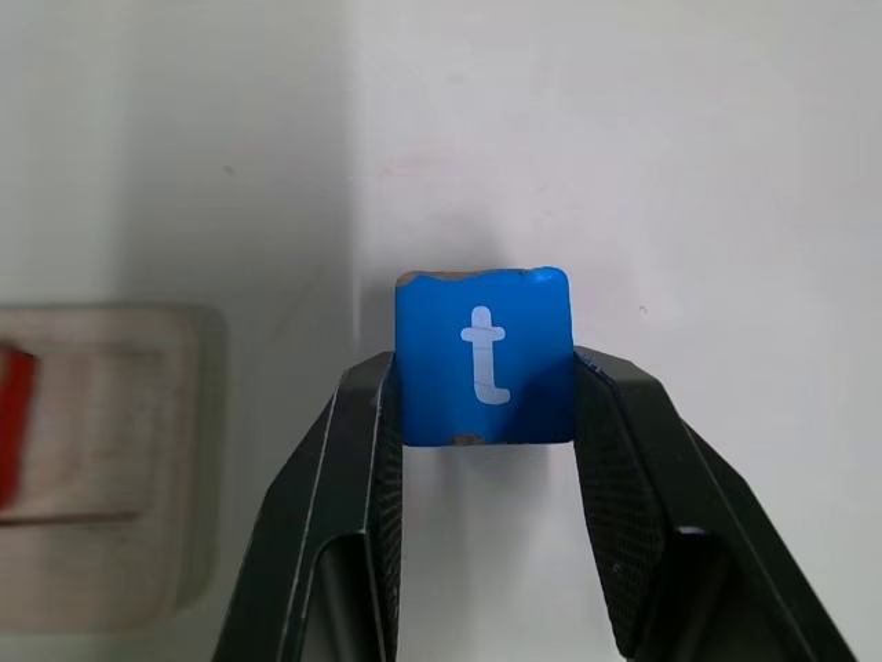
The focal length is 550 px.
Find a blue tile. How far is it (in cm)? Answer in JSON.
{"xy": [483, 356], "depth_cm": 9.6}
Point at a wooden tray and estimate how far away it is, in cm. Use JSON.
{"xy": [97, 462], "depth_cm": 11.1}
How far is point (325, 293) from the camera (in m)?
0.129
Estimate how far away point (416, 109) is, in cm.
14.2
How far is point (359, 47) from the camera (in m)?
0.145
